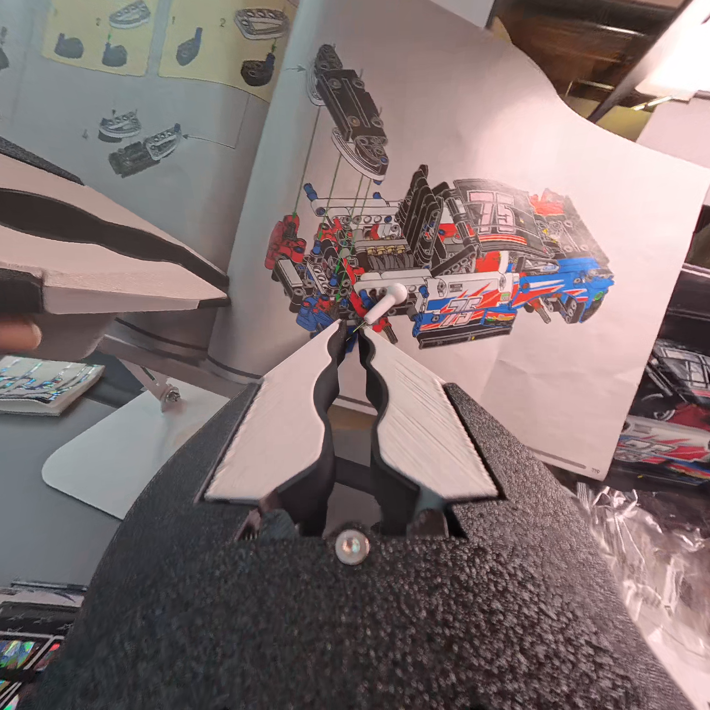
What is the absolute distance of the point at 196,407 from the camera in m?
0.35

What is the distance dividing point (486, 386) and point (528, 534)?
0.12 metres

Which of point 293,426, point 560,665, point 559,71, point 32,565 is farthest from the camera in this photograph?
point 559,71

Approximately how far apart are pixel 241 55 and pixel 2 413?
39.6 centimetres

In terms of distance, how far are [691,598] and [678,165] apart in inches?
12.21

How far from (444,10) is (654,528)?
15.49 inches

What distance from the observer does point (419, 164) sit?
0.14m

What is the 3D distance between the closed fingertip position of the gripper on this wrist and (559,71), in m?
4.31

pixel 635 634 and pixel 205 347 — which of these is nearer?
pixel 635 634

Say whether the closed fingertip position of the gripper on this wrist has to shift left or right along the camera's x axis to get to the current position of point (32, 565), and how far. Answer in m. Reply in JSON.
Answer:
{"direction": "left", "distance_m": 0.228}

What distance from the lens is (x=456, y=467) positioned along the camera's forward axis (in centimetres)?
7.0

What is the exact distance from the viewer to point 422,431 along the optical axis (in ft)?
0.26

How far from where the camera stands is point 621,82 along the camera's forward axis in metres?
0.22

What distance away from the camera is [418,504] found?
2.64 inches

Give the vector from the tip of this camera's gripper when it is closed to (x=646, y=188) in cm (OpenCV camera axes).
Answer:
(16.4, -7.9, 1.5)

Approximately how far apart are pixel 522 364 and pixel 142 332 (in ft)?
0.70

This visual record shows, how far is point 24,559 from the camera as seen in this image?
8.34 inches

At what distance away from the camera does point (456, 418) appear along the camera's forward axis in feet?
0.27

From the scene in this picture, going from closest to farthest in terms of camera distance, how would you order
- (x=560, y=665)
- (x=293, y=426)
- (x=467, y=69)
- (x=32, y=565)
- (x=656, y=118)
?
1. (x=560, y=665)
2. (x=293, y=426)
3. (x=467, y=69)
4. (x=32, y=565)
5. (x=656, y=118)

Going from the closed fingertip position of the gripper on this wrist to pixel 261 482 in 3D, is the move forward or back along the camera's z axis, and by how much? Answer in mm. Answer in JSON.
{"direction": "back", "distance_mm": 87}

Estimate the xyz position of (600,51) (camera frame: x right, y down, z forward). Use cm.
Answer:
(221.4, -274.1, 268.8)

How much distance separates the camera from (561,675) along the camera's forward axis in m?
0.04

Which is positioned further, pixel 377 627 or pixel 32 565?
pixel 32 565

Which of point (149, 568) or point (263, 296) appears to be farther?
point (263, 296)

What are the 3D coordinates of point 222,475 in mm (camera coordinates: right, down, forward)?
(-30, 27, 68)

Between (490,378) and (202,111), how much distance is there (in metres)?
0.21

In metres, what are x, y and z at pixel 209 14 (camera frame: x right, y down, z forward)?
(-0.073, -0.169, 0.148)
